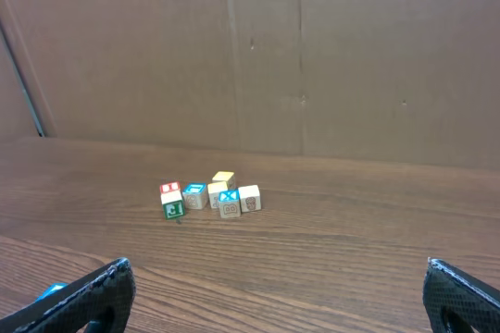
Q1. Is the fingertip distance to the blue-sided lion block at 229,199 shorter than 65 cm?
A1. Yes

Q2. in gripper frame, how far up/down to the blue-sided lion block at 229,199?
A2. 16.2 cm down

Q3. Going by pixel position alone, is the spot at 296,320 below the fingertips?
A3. Yes

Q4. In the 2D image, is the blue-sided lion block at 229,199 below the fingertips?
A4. No

